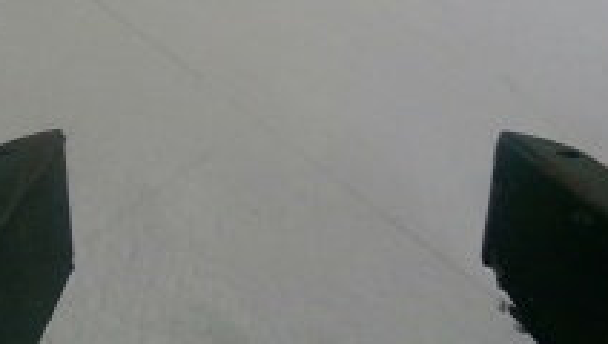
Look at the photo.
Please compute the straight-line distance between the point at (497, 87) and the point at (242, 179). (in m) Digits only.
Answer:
0.105
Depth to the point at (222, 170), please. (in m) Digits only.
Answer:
0.188
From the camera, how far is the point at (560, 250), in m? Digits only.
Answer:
0.087
